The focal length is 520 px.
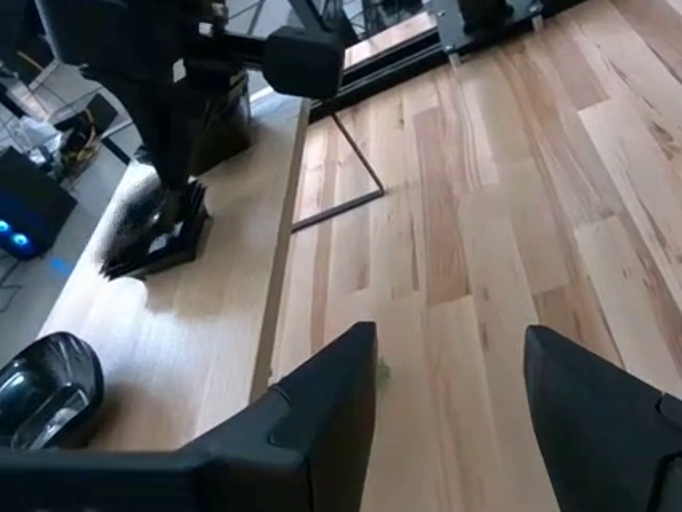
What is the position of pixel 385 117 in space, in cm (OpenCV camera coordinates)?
(5.9, -17.7, 66.9)

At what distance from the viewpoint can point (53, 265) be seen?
3.090 metres

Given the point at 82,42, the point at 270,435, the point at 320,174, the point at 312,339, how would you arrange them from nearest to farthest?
the point at 270,435, the point at 82,42, the point at 312,339, the point at 320,174

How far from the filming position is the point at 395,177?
572 mm

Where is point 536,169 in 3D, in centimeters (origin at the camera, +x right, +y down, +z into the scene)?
(18.1, -8.0, 46.2)

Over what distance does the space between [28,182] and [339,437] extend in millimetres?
3875

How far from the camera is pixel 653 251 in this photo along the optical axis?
0.342 meters

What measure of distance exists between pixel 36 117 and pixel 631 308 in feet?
14.654

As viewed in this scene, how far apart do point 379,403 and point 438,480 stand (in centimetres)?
7.9

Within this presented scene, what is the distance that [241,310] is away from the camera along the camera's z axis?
0.978 feet

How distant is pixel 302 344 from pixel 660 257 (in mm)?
301

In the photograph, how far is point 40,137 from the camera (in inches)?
158.07

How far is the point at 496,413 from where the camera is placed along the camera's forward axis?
0.332m

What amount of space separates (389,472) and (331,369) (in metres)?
0.297

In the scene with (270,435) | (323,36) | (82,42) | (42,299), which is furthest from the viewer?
(42,299)

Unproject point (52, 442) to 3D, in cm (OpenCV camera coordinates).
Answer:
(-13.7, 9.0, 26.8)

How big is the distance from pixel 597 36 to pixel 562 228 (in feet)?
0.962

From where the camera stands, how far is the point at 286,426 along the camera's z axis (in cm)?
6.5

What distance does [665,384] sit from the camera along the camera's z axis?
0.285 metres

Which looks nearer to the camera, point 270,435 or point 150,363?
point 270,435

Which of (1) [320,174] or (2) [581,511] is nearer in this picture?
(2) [581,511]

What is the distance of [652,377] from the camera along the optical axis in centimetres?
29.1

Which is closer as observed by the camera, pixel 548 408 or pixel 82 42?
pixel 548 408
